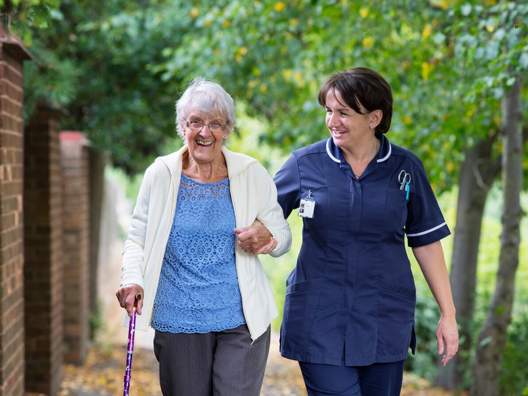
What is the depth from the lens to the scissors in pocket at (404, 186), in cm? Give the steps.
Opposite edges: (408, 172), (405, 199)
Physical size across the view ≈ 12.0 cm
Size in the image = √((408 − 405)² + (199 − 172)²) = 27 px
Focal length ≈ 1470 px
Depth = focal length × physical size / size in the image = 1470 × 12.0 / 27 = 653.3 cm
